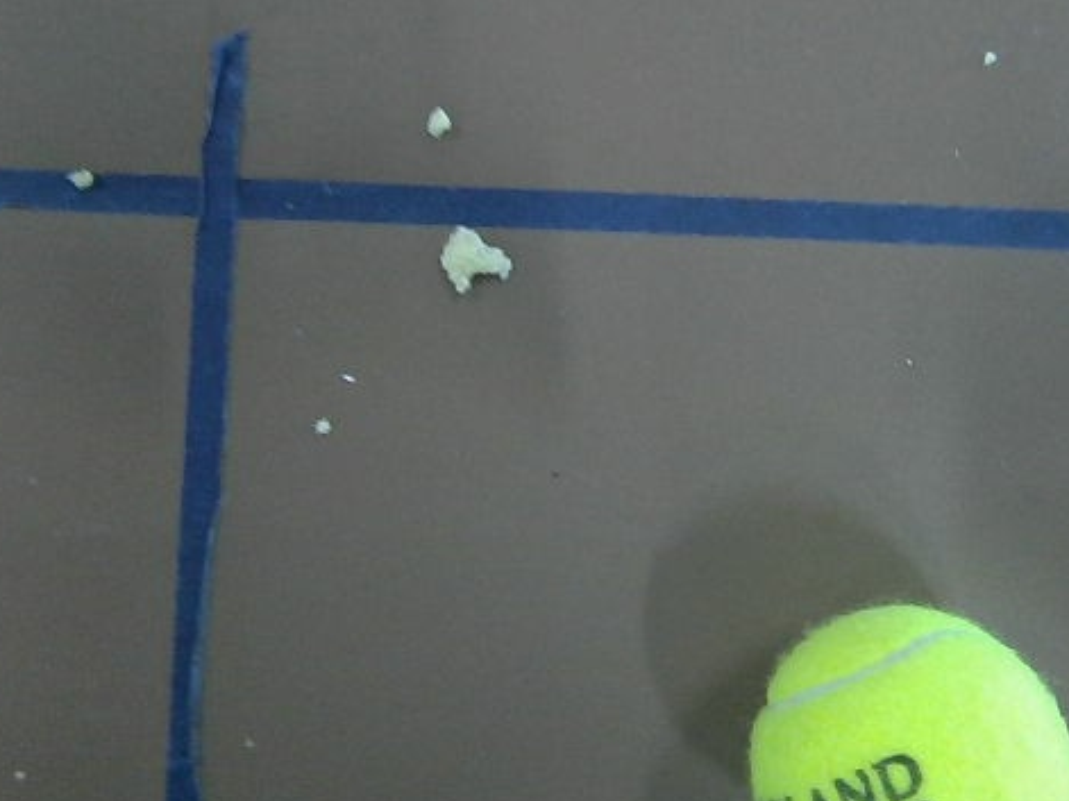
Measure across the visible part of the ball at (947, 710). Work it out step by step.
Real size ≈ 6.0 cm
Endpoints: (761, 710), (1058, 710)
Size in pixels = 1058 − 761 = 297 px
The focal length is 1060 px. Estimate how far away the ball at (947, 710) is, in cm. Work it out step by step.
Distance from the camera = focal length × real size ÷ size in pixels = 1060 × 6.0 ÷ 297 = 21.4 cm
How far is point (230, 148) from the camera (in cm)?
25.2
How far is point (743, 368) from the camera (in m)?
0.26
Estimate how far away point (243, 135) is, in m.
0.25
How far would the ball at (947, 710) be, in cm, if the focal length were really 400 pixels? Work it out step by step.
Distance from the camera = focal length × real size ÷ size in pixels = 400 × 6.0 ÷ 297 = 8.1 cm
